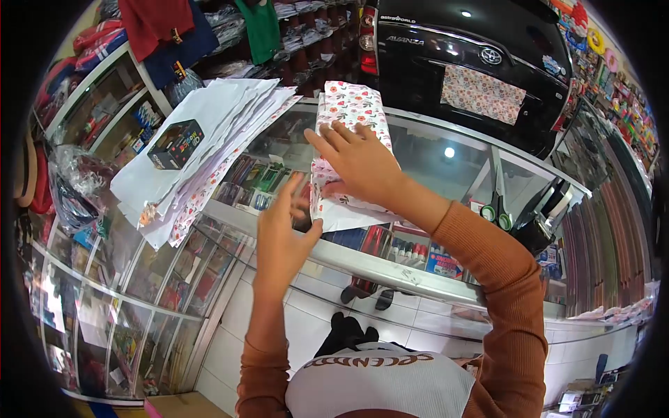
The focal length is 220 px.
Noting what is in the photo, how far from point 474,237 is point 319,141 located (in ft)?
0.75

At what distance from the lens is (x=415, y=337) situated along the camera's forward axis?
1096mm

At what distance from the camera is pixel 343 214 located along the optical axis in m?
0.32

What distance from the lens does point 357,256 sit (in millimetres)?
285

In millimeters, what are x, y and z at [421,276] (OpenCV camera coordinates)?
(110, 81, 264)

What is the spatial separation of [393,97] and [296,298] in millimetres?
1913

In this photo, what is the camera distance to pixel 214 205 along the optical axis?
1.164ft

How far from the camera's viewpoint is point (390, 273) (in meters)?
0.27

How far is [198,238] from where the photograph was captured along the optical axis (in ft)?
3.71

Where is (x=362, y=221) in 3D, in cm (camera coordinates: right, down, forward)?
(3.2, 0.8, 29.9)

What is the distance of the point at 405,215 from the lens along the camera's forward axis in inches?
9.81

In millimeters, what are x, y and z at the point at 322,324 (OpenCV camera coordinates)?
(-106, 672, 1198)

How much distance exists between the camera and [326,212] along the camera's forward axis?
1.072 feet

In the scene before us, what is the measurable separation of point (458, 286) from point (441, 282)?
1.02 inches

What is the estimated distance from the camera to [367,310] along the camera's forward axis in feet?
3.93
